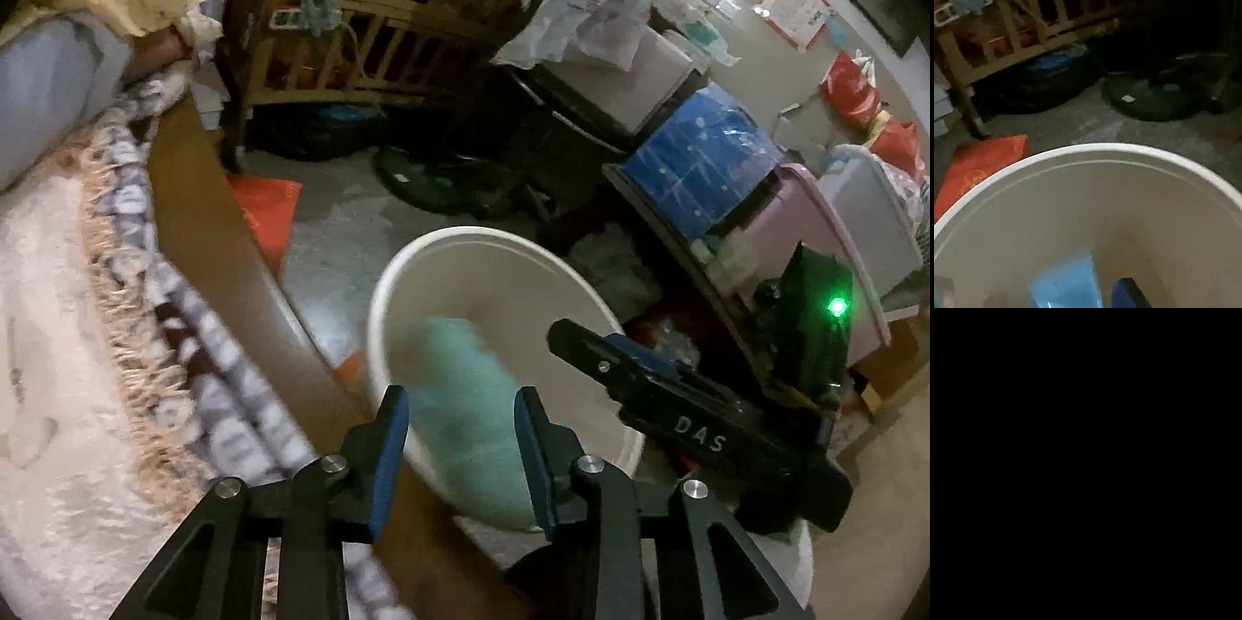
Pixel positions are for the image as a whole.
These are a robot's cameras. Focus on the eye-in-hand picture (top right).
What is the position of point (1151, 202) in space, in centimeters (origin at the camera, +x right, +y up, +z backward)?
(5.6, -4.0, -27.4)

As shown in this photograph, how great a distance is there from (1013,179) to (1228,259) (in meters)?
0.185

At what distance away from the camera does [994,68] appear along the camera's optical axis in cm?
95.2

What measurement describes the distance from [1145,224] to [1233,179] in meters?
0.614

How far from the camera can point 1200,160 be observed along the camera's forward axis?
0.865 m

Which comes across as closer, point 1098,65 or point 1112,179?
point 1112,179

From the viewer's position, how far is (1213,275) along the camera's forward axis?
243 millimetres

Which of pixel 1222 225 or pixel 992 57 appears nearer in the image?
pixel 1222 225

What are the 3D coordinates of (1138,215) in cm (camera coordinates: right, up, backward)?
(4.8, -5.6, -29.1)

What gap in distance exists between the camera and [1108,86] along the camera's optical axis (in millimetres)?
1113

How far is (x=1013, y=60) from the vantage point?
0.968m

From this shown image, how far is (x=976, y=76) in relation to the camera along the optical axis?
93.3cm

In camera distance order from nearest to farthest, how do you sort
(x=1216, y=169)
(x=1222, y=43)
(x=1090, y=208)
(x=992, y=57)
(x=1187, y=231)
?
(x=1187, y=231), (x=1090, y=208), (x=1216, y=169), (x=992, y=57), (x=1222, y=43)

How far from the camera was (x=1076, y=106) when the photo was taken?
1.107 meters

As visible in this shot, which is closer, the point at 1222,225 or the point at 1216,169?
the point at 1222,225

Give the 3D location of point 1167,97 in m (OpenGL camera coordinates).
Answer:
(0.265, 0.189, -1.020)

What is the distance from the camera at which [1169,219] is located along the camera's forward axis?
0.272m

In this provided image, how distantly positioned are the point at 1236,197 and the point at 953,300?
23.3 cm

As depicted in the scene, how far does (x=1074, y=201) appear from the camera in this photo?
0.286 meters

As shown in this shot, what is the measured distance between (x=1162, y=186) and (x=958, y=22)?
0.805m

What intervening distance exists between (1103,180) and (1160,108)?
760 millimetres

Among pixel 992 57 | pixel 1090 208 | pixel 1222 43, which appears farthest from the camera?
pixel 1222 43

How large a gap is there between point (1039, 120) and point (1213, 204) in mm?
897
